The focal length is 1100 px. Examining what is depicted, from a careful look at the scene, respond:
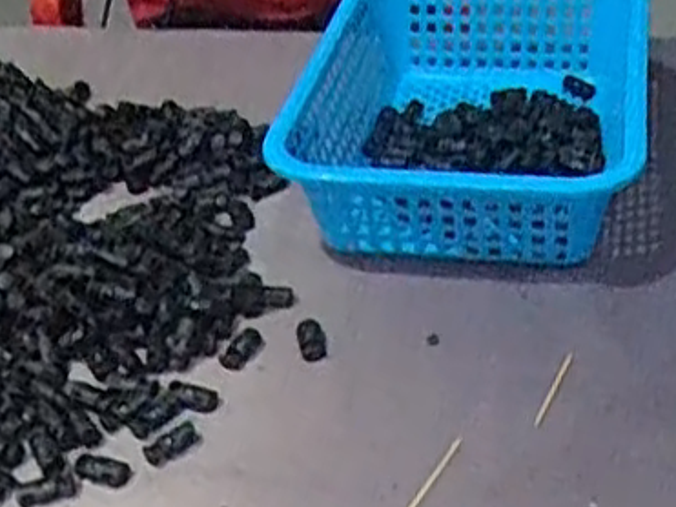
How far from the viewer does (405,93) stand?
2.762 ft

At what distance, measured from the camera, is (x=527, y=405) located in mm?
571

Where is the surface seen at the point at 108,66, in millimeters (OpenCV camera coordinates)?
(-201, -164, 1002)

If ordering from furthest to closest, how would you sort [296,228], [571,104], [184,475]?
[571,104], [296,228], [184,475]

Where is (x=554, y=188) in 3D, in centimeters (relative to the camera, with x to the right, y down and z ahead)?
(11.9, -3.6, 59.8)

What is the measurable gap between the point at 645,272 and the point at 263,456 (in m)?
0.272

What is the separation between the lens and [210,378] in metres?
0.606

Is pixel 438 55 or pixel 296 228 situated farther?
pixel 438 55

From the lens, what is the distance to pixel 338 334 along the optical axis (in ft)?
2.046

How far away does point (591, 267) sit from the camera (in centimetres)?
64.9

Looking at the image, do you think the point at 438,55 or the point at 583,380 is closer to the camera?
the point at 583,380

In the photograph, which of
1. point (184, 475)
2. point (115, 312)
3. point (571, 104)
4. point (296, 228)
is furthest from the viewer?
point (571, 104)

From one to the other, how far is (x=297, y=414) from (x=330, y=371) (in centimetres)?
3.5

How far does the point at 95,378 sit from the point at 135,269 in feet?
0.241

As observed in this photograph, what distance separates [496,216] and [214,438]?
20.3cm

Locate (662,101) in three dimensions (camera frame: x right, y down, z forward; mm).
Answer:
(228, -108, 761)

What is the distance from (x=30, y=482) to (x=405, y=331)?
0.211 metres

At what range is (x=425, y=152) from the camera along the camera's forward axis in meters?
0.748

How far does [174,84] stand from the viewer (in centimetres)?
99.2

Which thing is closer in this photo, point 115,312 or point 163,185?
point 115,312

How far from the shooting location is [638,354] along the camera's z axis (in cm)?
60.1

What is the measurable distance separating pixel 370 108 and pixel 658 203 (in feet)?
0.717

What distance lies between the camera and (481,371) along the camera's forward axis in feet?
1.957
